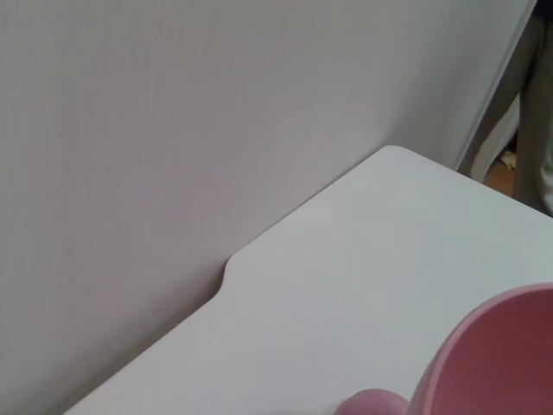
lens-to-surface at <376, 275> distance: 0.534 meters
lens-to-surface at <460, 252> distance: 0.591 meters
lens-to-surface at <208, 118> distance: 0.377 meters
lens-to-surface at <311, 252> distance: 0.546 meters
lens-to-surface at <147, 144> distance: 0.336 meters
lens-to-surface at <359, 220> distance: 0.605 meters
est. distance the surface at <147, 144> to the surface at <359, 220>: 0.329 meters
